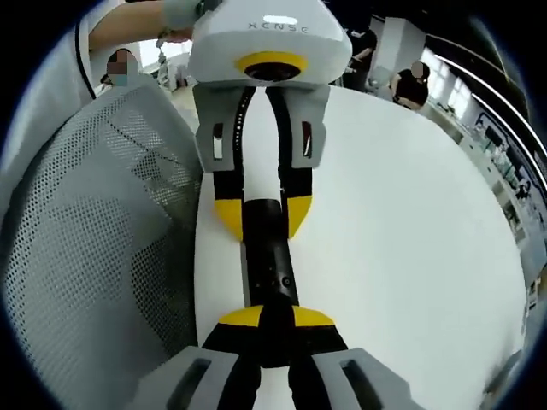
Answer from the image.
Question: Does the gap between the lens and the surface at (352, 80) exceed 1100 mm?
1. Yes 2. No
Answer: 1.

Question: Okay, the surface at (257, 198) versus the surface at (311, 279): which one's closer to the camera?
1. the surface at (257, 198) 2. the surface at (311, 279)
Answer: 2.

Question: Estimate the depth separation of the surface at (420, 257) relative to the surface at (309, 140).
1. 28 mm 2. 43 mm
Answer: 2.

